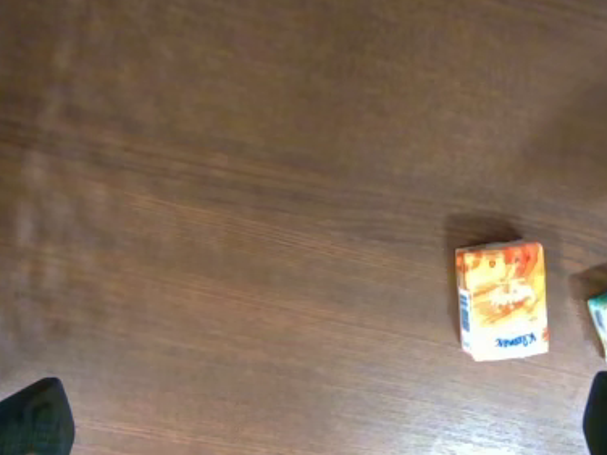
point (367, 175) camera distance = 36 cm.
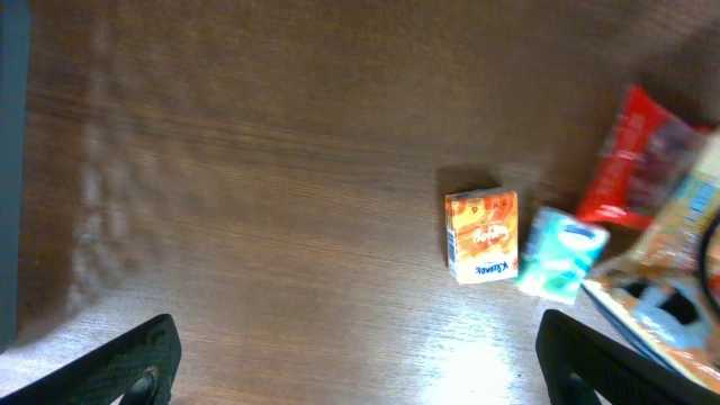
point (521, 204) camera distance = 32 cm.
